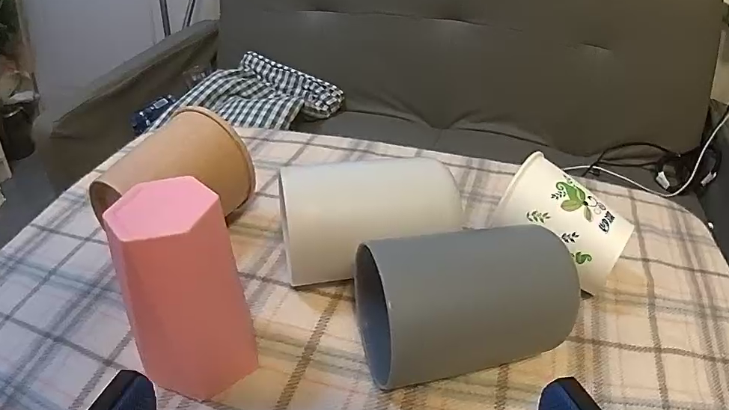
An arrow in the image starts at the leaf-printed paper cup at pixel <546, 197> and ends at the pink cup at pixel <168, 238>. Ignoring vertical movement, which way does it point, left or right? Format: JSON
Answer:
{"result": "left"}
A time-of-flight sensor at the camera times light round trips. Which gives the longer round trip: the leaf-printed paper cup at pixel <546, 197> or the pink cup at pixel <168, 238>? Format: JSON
Answer:
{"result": "the leaf-printed paper cup"}
A point further along the ray from the grey cup at pixel <443, 306> past the pink cup at pixel <168, 238> lies on which side of the pink cup at pixel <168, 238>, left or right? Format: JSON
Answer:
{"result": "left"}
Suppose the image is cut down the middle and the two halves trade places. Would the leaf-printed paper cup at pixel <546, 197> then sit in the left-hand half? Format: JSON
Answer:
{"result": "yes"}
If a flash went off at the camera, which object would its light reach last, the pink cup at pixel <168, 238> or the leaf-printed paper cup at pixel <546, 197>? Format: JSON
Answer:
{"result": "the leaf-printed paper cup"}
